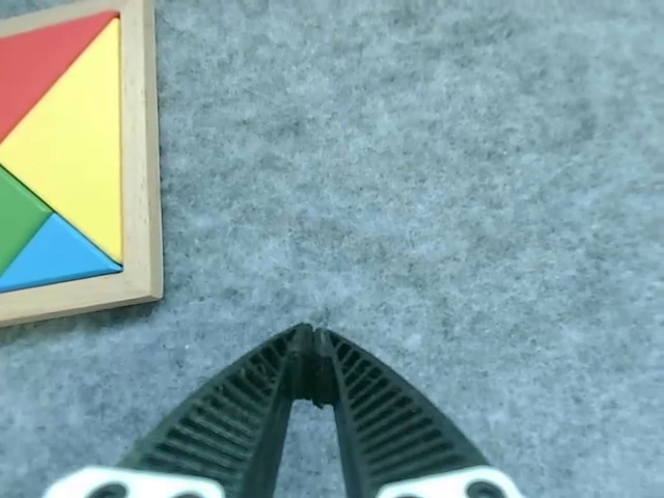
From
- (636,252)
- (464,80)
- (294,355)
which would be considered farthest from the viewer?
(464,80)

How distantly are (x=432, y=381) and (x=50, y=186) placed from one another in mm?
141

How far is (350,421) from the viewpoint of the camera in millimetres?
92

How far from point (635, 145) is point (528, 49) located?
0.046 meters

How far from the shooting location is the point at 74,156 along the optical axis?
0.162 meters

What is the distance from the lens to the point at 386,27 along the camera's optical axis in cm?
16.6

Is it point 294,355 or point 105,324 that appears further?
point 105,324

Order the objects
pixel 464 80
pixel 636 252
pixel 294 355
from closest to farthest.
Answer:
pixel 294 355
pixel 636 252
pixel 464 80

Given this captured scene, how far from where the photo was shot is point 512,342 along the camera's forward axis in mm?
137

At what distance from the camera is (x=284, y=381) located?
4.22 inches

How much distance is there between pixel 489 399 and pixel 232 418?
3.03 inches

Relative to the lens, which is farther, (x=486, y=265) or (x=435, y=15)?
(x=435, y=15)

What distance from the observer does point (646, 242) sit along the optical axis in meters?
0.137

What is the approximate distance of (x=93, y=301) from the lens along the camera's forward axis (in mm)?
149

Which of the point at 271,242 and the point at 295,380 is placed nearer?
the point at 295,380

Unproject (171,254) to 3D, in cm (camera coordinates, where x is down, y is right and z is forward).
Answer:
(0.2, -5.8, 15.8)

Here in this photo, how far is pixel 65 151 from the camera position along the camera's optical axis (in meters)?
0.162

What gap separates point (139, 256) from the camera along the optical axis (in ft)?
0.494

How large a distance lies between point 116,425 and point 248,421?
3.15 inches

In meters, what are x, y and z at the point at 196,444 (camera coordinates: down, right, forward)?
(0.036, -0.027, 0.086)

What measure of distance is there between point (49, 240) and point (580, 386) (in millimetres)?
170

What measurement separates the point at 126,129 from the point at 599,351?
0.544 feet

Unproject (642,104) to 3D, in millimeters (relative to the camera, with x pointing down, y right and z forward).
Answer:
(-45, 94, 146)
